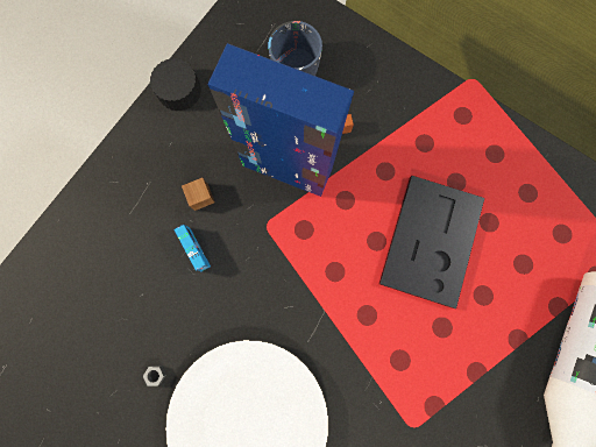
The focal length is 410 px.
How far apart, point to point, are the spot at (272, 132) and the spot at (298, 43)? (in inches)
Approx. 8.7 inches.
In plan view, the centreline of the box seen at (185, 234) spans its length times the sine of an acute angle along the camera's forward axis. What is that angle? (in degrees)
Approx. 60 deg.
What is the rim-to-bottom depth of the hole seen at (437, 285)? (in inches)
Approx. 0.2 inches.
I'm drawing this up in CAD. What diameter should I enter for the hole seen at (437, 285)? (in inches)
Approx. 0.6 inches.
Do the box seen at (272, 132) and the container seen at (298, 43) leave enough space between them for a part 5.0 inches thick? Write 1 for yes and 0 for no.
0
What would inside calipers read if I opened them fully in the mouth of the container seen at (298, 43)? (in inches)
Approx. 2.2 inches.
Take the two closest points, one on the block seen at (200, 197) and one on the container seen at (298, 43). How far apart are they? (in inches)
Approx. 6.0 inches.
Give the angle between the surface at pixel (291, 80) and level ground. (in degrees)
Approx. 0 deg.
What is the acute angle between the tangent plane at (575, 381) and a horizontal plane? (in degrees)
Approx. 54 deg.
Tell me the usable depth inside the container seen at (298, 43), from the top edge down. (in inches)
Approx. 1.7 inches.
